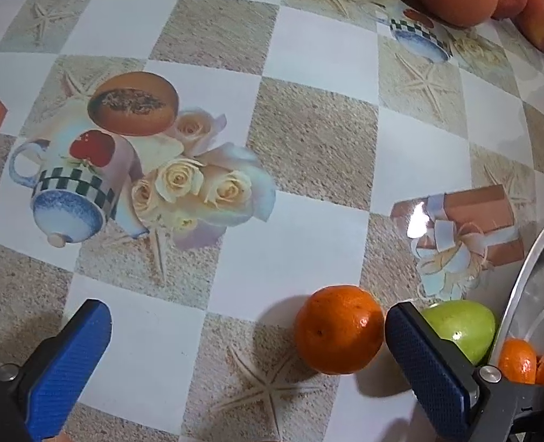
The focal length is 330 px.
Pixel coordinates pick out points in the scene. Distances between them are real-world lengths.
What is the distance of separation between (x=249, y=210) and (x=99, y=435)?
0.438 ft

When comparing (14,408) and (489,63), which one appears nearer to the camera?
(14,408)

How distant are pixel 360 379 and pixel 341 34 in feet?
0.64

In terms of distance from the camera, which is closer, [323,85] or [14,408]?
[14,408]

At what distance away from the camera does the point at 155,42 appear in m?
0.17

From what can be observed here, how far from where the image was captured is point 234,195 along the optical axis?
6.00 inches

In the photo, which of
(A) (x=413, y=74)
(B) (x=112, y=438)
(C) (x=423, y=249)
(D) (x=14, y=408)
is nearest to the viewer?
(D) (x=14, y=408)

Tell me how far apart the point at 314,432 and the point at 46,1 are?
1.075 feet

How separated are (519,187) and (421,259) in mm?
101

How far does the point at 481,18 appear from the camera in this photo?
18.4 centimetres

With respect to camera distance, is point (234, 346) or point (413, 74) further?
point (413, 74)

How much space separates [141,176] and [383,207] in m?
0.12

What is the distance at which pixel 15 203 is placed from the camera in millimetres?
137

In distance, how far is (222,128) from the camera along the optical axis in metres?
0.16

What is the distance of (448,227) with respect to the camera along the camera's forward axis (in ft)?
0.53

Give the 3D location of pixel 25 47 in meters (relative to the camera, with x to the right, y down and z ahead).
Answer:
(-0.168, -0.119, 0.156)

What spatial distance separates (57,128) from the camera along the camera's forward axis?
149 millimetres

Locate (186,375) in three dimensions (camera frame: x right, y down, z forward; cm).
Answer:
(-3.7, 6.9, 13.2)

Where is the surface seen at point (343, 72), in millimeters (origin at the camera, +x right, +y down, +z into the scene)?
(42, -84, 174)

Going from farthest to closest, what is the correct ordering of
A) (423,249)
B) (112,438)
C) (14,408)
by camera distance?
(423,249) → (112,438) → (14,408)

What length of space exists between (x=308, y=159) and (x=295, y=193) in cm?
1.9

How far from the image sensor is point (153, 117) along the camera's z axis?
0.515 ft

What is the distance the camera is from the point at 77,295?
13.3cm
